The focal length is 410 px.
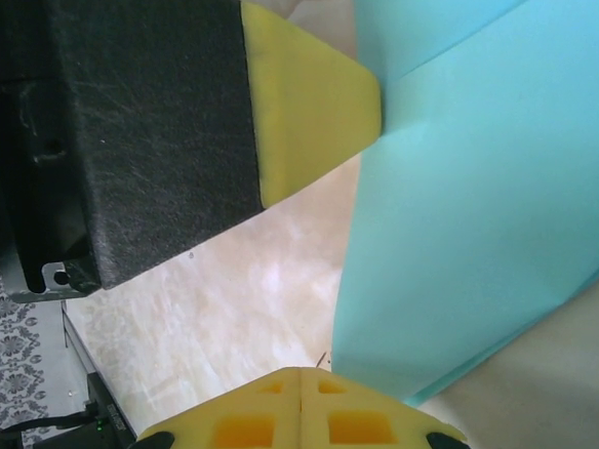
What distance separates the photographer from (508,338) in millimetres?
78

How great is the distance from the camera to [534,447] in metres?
0.076

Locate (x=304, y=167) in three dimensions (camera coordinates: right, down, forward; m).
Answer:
(0.001, -0.011, 0.076)

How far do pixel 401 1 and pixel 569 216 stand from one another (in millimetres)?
60

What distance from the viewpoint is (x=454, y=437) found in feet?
0.201

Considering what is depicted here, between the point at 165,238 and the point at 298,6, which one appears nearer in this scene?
the point at 165,238

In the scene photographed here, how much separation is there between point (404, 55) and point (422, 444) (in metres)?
0.079

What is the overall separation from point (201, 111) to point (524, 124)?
5.7 centimetres

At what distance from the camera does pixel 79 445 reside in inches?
12.52

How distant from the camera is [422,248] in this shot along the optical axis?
0.304ft

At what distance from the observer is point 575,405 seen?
0.070 metres

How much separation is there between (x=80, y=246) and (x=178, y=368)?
0.548ft

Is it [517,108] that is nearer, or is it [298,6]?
[517,108]

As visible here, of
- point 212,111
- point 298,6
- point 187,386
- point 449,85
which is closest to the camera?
point 212,111

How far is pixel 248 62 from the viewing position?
0.213 ft

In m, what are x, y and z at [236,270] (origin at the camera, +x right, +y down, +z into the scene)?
(-0.025, 0.018, 0.162)

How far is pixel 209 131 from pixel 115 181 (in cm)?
1.6

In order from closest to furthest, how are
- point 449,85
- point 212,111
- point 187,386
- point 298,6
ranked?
1. point 212,111
2. point 449,85
3. point 298,6
4. point 187,386

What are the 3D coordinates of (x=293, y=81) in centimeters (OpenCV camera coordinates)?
(-0.1, -2.5, 7.2)

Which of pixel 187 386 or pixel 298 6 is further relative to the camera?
pixel 187 386

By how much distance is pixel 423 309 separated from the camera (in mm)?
93

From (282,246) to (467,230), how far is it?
6.6 centimetres

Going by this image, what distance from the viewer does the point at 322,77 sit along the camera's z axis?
0.255 ft
